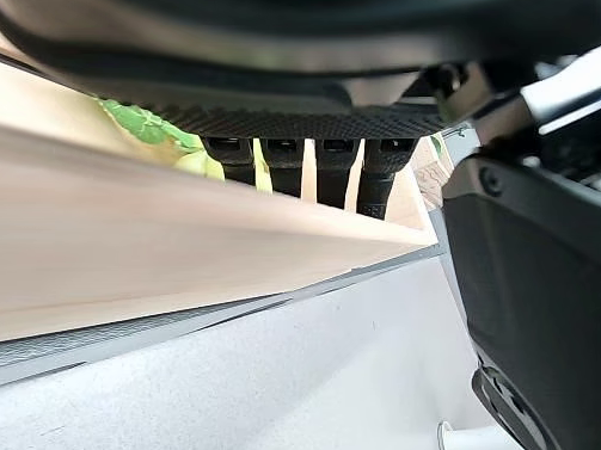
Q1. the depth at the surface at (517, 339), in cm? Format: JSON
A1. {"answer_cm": 6.8}

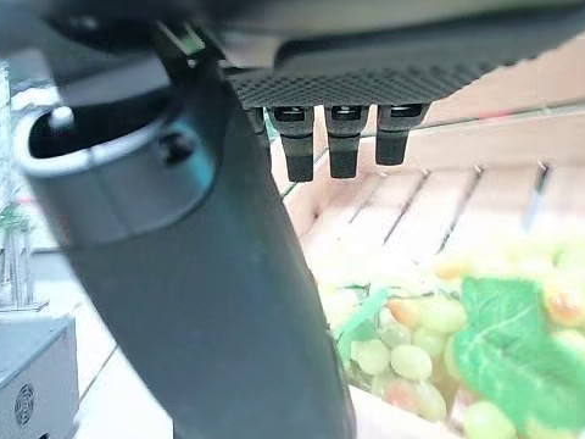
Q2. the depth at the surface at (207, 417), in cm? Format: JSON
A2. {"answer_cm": 8.2}

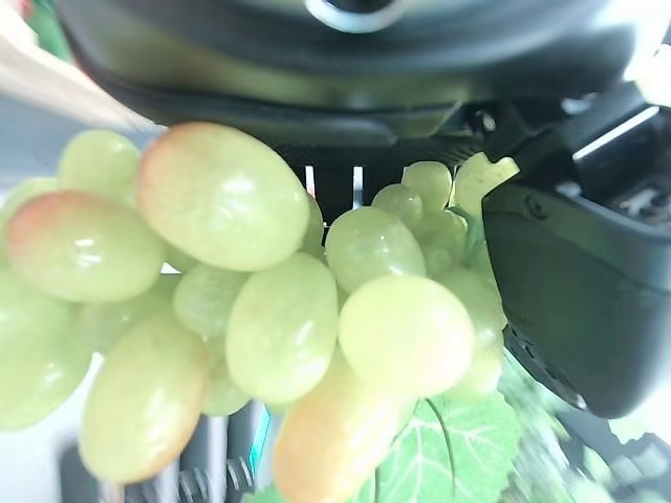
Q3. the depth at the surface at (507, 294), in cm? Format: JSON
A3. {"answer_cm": 7.7}

